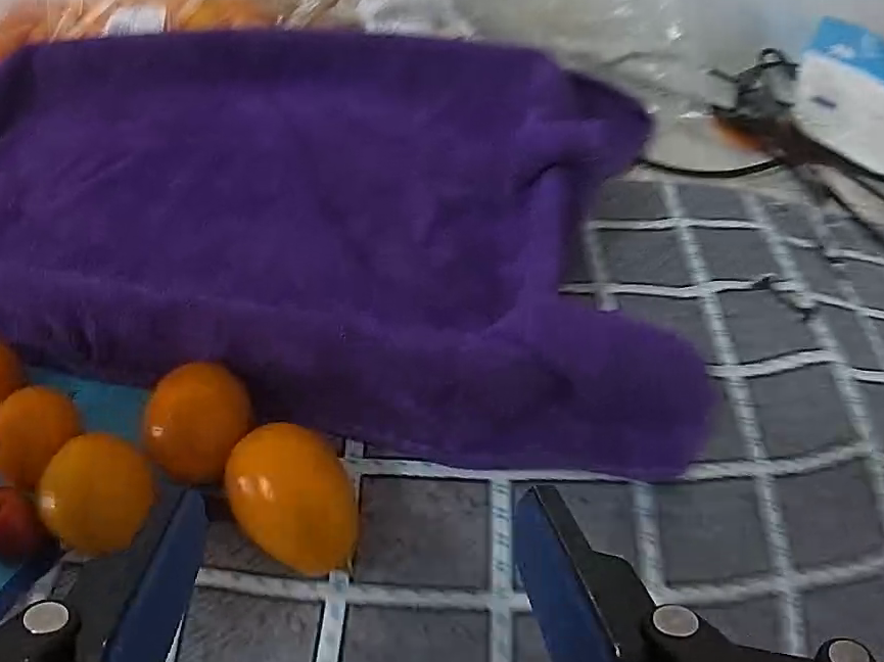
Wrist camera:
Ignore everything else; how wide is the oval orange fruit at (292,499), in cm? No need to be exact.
Measured across, the oval orange fruit at (292,499) comes to 3 cm.

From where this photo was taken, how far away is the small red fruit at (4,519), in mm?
The distance between the lens and the small red fruit at (4,519) is 155 mm.

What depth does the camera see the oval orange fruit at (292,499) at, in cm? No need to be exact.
The camera is separated from the oval orange fruit at (292,499) by 15 cm.

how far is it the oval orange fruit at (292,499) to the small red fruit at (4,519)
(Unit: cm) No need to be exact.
As the crow flies, the oval orange fruit at (292,499) to the small red fruit at (4,519) is 9 cm.

